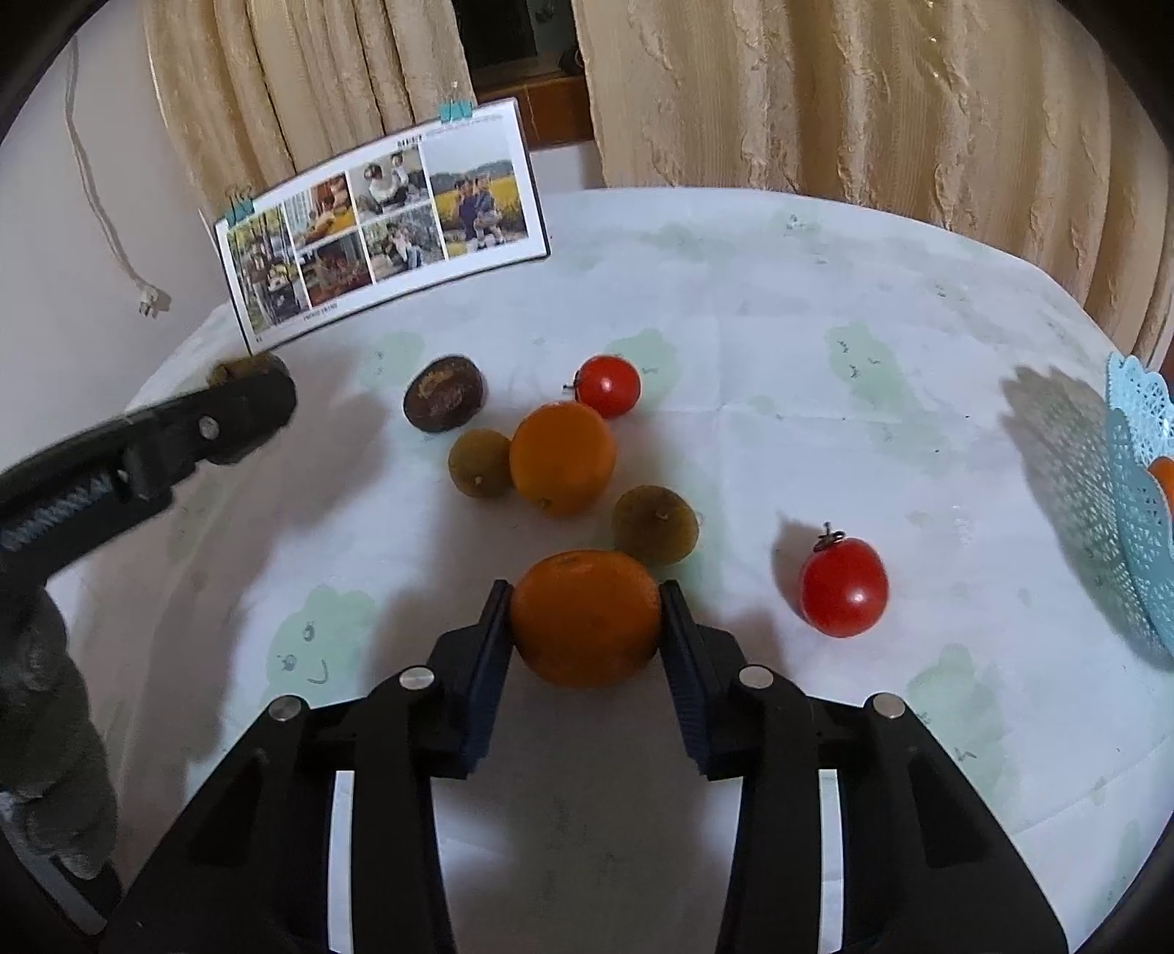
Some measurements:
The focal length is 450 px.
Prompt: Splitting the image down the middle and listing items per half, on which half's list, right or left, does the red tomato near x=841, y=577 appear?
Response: right

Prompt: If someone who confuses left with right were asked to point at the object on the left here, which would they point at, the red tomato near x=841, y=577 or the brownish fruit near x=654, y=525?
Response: the red tomato

